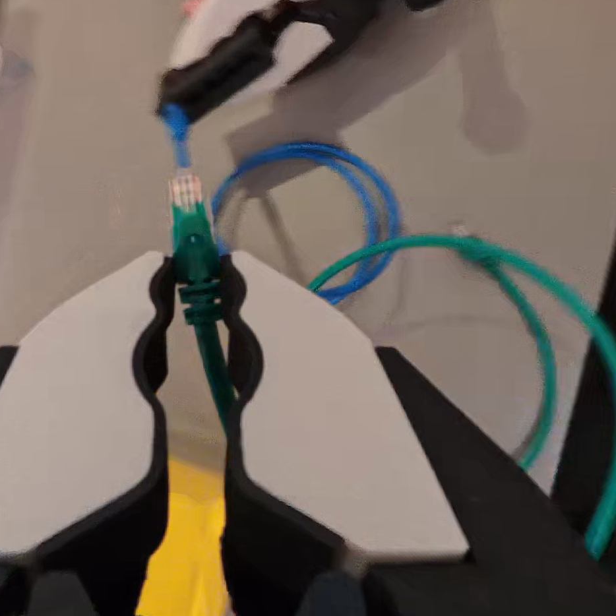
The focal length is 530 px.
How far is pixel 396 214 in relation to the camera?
1.335 ft

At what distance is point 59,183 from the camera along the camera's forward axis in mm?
475

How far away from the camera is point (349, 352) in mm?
97

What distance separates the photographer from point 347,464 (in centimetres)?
7.6

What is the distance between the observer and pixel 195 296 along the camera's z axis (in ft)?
0.42

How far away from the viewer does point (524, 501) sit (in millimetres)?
76

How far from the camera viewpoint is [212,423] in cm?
42.9

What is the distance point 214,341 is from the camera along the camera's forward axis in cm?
13.1
